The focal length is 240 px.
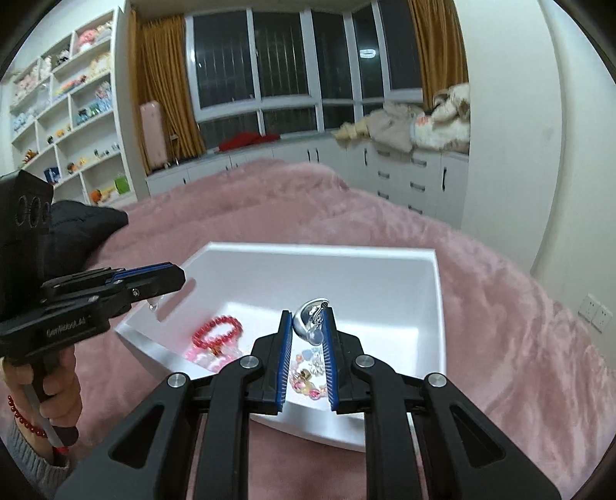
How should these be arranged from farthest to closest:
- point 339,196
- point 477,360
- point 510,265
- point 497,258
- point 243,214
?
point 339,196
point 243,214
point 497,258
point 510,265
point 477,360

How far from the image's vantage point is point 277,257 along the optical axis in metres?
0.264

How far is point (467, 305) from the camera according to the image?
0.242 metres

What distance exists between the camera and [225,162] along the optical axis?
5.528ft

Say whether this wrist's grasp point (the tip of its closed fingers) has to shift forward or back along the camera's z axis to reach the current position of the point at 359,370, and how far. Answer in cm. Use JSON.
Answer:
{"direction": "back", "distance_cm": 5.4}

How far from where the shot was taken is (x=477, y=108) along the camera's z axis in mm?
561

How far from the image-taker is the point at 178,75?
141.3 centimetres

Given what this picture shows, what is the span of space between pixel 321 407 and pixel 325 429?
0.382 feet

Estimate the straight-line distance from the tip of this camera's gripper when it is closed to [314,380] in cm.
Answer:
12.8

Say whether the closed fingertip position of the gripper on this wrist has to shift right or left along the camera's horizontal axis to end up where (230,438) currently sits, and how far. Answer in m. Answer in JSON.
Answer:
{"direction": "left", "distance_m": 0.022}

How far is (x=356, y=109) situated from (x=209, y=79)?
1734 millimetres

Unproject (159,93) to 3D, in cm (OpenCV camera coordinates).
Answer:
(-131.4, -143.3, 139.5)

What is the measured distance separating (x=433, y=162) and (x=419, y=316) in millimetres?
1320

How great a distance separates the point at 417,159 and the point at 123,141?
1889mm

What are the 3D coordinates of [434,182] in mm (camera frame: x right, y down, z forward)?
(772, -454, 1258)

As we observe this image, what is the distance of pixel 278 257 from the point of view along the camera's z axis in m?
0.264

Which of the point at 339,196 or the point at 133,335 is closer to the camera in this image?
the point at 133,335

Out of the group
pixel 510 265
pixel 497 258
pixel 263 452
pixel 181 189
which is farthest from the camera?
pixel 181 189

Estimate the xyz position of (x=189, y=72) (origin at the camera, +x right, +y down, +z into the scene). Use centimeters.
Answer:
(-114.2, -175.6, 153.6)

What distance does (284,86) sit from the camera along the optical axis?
2.064 meters

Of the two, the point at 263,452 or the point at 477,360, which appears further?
the point at 477,360

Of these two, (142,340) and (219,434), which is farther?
(142,340)

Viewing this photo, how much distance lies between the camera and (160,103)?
1436 millimetres

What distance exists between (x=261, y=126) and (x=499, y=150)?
87.19 inches

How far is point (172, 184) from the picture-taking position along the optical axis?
62.05 inches

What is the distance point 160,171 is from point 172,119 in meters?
0.529

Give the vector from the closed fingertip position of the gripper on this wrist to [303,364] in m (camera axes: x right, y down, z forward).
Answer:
(-0.006, 0.081, 0.109)
